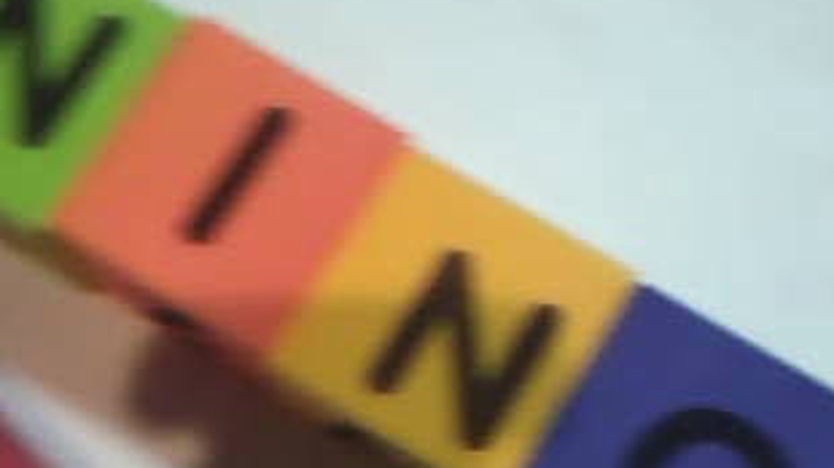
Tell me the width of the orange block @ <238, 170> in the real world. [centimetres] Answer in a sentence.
The true width of the orange block @ <238, 170> is 4.8 cm.
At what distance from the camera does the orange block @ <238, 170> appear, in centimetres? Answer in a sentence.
Looking through the camera, the orange block @ <238, 170> is about 23.4 cm away.
